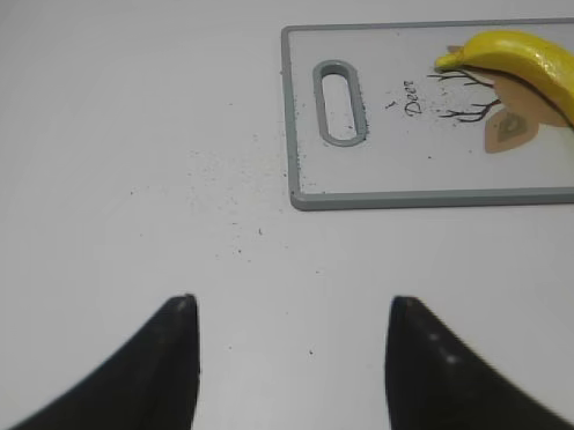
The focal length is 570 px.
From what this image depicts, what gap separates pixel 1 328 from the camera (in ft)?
1.22

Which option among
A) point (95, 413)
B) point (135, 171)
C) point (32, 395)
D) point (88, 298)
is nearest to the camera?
point (95, 413)

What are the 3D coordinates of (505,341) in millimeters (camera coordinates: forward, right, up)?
(368, 138, -80)

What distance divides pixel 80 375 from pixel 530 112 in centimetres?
40.7

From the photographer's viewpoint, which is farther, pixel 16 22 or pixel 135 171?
pixel 16 22

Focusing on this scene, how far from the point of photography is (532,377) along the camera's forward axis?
0.35 meters

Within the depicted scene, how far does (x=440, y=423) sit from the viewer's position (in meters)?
0.09

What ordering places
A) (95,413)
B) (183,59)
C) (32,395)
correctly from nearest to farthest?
1. (95,413)
2. (32,395)
3. (183,59)

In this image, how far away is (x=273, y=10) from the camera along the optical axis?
23.35 inches

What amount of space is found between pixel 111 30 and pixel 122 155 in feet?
0.59

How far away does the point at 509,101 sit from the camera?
1.636ft

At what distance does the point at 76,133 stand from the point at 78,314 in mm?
175

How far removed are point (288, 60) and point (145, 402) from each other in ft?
1.60

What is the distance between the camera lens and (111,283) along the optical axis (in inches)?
15.43

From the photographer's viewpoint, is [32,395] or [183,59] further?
[183,59]

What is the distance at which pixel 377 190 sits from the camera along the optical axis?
438 millimetres

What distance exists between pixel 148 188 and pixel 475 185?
253mm

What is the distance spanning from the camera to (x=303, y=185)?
1.446 feet

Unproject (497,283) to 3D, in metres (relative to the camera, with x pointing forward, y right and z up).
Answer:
(0.394, 0.143, -0.047)

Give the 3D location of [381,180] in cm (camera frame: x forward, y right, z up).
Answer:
(44.4, 7.4, 2.7)

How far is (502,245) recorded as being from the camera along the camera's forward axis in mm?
414

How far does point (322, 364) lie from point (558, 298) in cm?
16.6

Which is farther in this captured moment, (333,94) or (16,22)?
(16,22)
